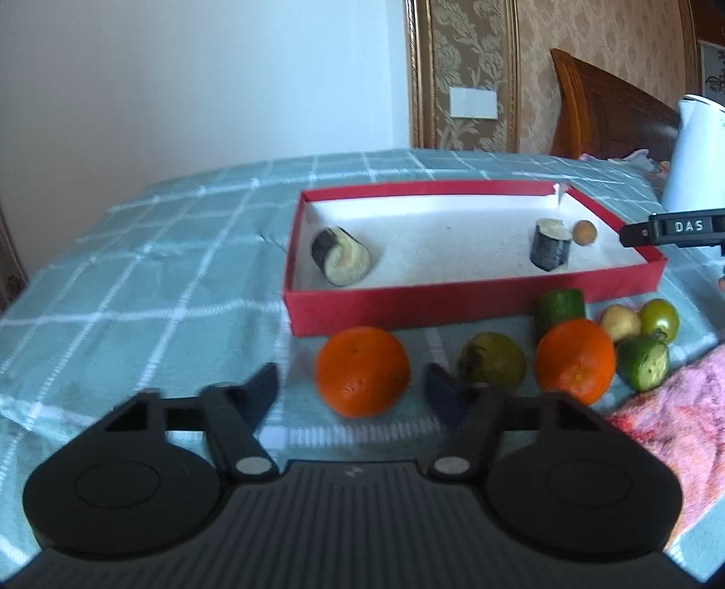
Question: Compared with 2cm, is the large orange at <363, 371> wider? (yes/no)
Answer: yes

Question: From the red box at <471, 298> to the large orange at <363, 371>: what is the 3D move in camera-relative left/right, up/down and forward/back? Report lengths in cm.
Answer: left by 6.5, then down by 2.8, then back by 5.2

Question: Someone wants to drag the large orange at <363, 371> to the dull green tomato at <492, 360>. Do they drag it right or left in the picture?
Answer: right

